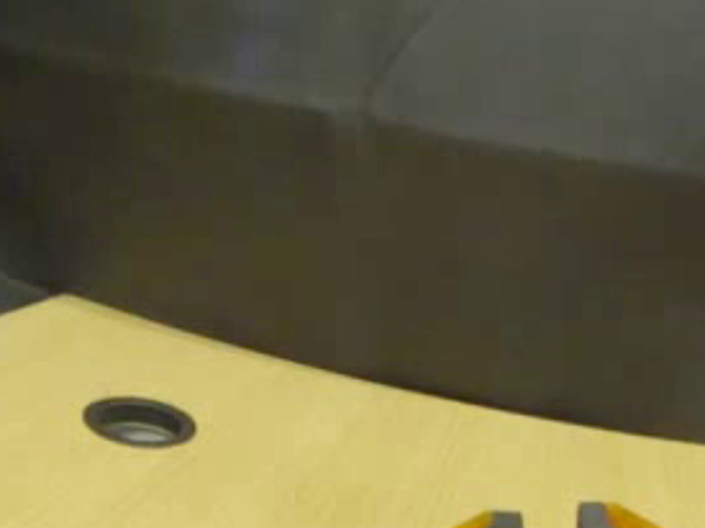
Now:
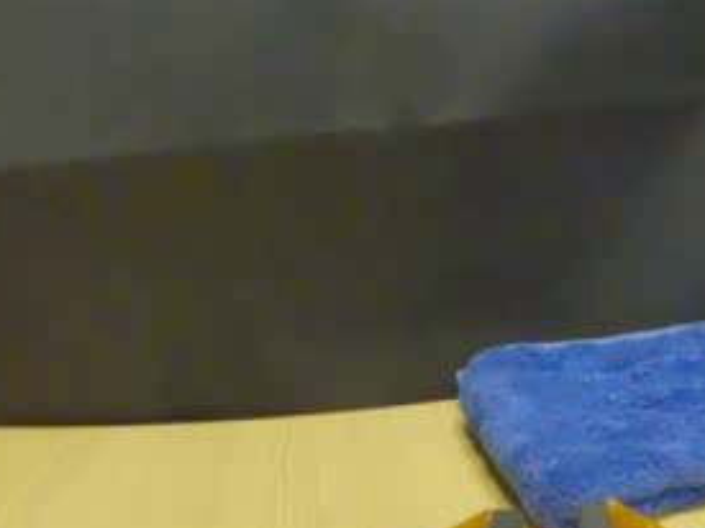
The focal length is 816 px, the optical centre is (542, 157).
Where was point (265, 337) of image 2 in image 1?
[683, 363]
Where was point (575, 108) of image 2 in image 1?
out of view
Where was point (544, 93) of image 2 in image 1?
out of view
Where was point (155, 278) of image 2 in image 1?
[605, 284]
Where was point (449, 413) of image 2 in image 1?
out of view
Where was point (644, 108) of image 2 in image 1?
out of view
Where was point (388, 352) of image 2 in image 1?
out of view
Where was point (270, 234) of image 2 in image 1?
out of view
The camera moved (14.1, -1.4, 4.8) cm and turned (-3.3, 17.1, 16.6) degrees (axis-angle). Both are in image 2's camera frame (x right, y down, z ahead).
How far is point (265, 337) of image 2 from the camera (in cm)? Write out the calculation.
In image 1: (683, 363)
Lens distortion: too large to triangulate
Depth ≈ 46.1 cm
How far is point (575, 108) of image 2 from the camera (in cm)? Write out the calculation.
In image 1: out of view, so can't triangulate
Depth ≈ 50.9 cm
